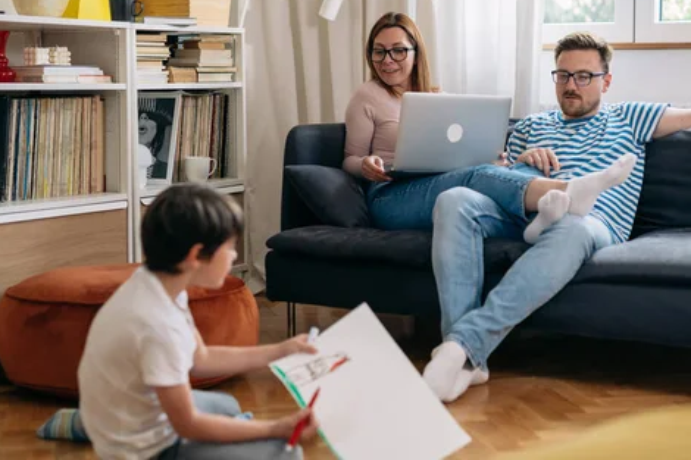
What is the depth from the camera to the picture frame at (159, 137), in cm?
419.9
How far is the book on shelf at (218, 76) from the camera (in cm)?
430.1
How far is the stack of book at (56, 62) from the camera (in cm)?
369.5
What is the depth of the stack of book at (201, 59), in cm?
426.6
